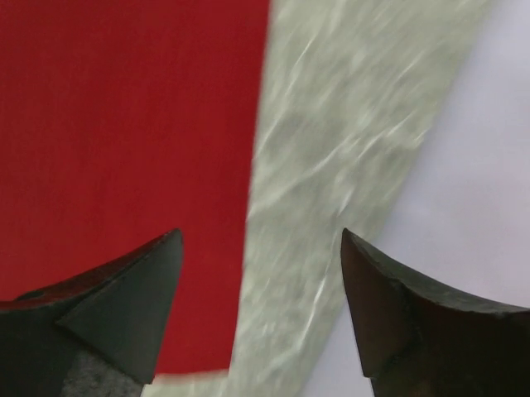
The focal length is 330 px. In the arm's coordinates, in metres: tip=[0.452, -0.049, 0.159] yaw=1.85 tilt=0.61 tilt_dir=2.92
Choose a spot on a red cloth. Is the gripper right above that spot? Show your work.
Red cloth: pixel (129, 95)
Spot straight below the gripper: (212, 162)
Error right in the picture ≈ -0.060 m
Error up in the picture ≈ 0.057 m
Picture right, in the arm's axes = (cos(yaw), sin(yaw)) = (cos(1.85), sin(1.85)) = (-0.276, 0.961)
Picture up, in the arm's axes = (-sin(yaw), cos(yaw)) = (-0.961, -0.276)
Move = error right * picture right + error up * picture up = -0.060 * (-0.276, 0.961) + 0.057 * (-0.961, -0.276) = (-0.038, -0.073) m
Target = tip + move = (0.452, -0.049) + (-0.038, -0.073) = (0.414, -0.122) m
Length of the move = sqrt((-0.038)^2 + (-0.073)^2) = 0.082 m
Lined up (within 0.02 m)? 0.082 >= 0.02, so no
